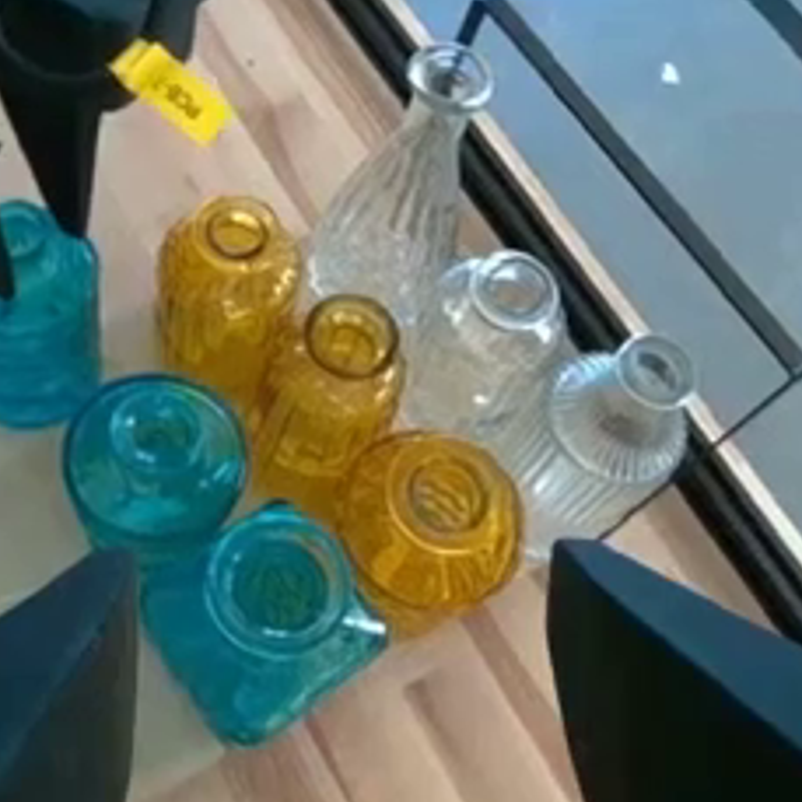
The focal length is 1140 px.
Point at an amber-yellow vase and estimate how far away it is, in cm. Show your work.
Position in the image: (432, 502)
Opposite edges: (393, 438), (470, 607)
Size in the image = √((470 - 393)² + (607 - 438)²) = 186 px
Real size ≈ 6.8 cm
Depth = focal length · real size / size in the image = 1140 · 6.8 / 186 = 41.7 cm
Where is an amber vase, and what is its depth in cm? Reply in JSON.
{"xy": [229, 264], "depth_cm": 44.9}
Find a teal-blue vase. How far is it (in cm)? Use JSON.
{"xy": [26, 341], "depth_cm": 43.5}
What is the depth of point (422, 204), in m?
0.485
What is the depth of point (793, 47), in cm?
193.4
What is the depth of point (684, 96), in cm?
185.9
